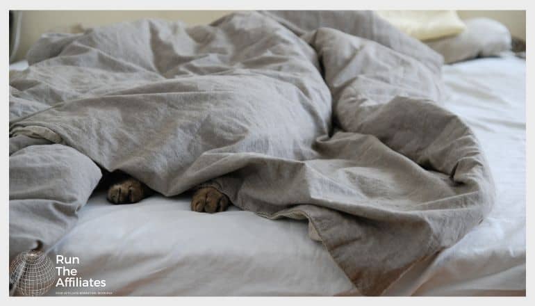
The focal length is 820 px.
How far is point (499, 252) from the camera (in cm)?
98.7
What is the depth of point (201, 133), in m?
1.096
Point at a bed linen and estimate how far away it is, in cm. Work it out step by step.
Location: (260, 129)
Opposite edges: (10, 101), (486, 160)
Size in pixels = sqrt((486 - 10)^2 + (160 - 101)^2) = 480 px
True size ≈ 65.8 cm
Depth = focal length * true size / size in pixels = 820 * 65.8 / 480 = 112.4 cm
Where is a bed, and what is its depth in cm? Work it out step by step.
Location: (306, 259)
Opposite edges: (49, 293), (522, 182)
Size in pixels = sqrt((522 - 49)^2 + (293 - 182)^2) = 486 px
True size ≈ 58.5 cm
Depth = focal length * true size / size in pixels = 820 * 58.5 / 486 = 98.7 cm
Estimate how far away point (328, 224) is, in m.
0.975
